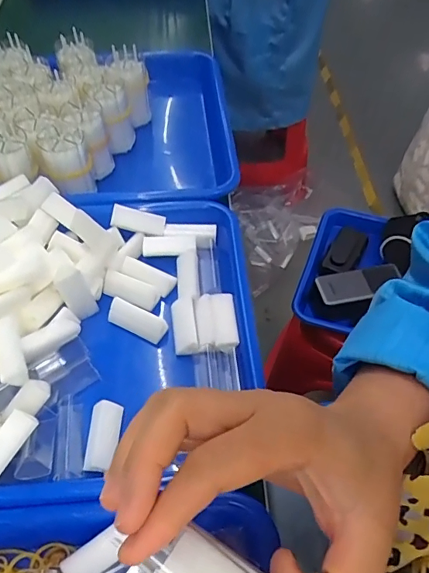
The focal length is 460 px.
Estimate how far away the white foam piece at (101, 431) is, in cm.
31.1
